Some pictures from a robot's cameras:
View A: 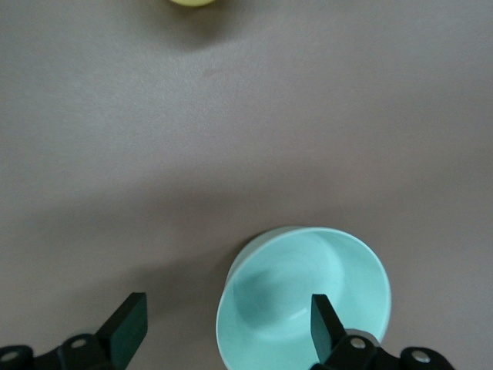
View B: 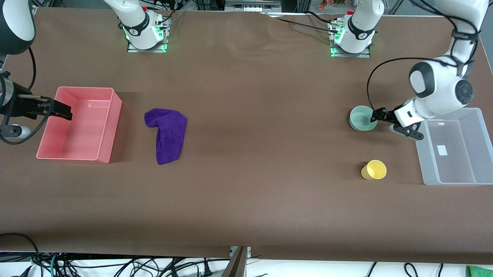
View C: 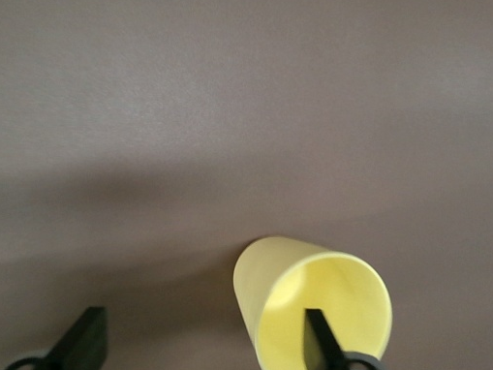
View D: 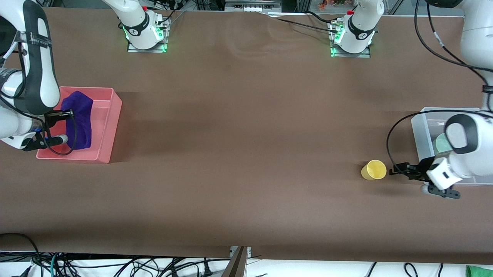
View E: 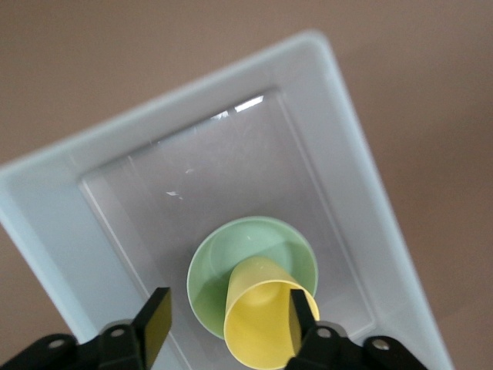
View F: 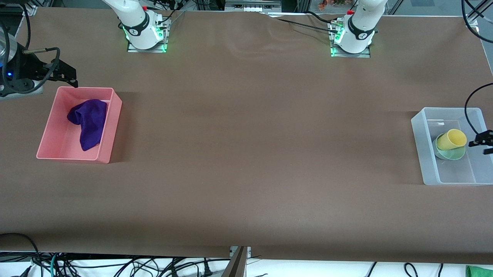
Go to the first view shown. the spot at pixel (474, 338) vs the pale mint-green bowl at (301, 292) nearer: The pale mint-green bowl at (301, 292).
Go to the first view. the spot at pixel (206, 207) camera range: 212 mm.
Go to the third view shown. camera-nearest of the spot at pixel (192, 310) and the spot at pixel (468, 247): The spot at pixel (192, 310).
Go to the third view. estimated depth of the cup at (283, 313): 272 mm.
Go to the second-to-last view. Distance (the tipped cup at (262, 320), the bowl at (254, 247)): 71 mm.
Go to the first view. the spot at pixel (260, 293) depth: 232 mm.
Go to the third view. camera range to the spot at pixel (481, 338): 339 mm.
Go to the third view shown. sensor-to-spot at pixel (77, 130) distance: 227 mm.
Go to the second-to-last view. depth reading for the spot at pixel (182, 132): 288 mm.
